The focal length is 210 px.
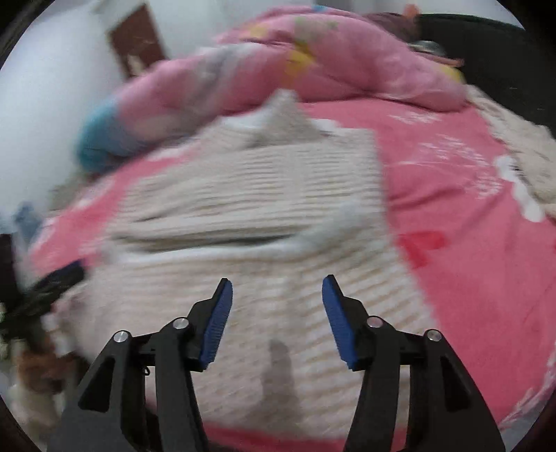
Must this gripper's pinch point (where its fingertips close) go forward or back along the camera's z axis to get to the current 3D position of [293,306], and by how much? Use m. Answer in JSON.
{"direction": "forward", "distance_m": 0.042}

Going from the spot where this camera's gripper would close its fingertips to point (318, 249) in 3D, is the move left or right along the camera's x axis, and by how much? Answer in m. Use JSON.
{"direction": "right", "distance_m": 0.037}

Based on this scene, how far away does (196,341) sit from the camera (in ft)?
0.221

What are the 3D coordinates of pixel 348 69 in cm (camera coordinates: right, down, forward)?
(20.0, -44.0, 44.0)

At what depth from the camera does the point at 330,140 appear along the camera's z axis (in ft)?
0.966

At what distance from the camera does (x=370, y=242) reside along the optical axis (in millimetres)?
175

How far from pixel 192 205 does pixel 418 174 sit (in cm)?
31.0

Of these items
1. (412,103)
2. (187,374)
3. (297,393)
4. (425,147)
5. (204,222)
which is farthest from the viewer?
(412,103)

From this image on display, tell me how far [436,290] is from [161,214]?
1.153 ft

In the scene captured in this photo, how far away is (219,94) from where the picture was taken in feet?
1.756

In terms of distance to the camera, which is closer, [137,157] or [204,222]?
[204,222]

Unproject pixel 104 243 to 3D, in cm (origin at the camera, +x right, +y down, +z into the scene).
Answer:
(-28.9, 2.2, 27.5)

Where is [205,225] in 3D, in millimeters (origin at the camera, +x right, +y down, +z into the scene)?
(-78, -5, 233)

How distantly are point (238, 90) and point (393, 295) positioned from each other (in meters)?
0.632

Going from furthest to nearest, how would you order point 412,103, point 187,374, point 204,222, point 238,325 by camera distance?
point 412,103 → point 204,222 → point 238,325 → point 187,374

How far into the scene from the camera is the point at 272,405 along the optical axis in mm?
120

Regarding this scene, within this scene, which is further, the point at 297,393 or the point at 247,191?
the point at 247,191

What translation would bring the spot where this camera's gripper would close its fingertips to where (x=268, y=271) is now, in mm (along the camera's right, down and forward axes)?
(-8, 0, 59)

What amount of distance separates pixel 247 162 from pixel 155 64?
66.3 cm

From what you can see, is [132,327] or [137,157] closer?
[132,327]

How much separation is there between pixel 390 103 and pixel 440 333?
602 mm

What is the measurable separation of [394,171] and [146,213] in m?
0.379

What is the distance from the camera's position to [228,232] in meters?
0.209

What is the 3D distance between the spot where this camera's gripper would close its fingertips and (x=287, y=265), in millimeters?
60

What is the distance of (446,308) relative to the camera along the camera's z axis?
13.9cm

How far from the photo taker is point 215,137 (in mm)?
385

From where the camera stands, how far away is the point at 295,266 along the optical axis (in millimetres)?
187
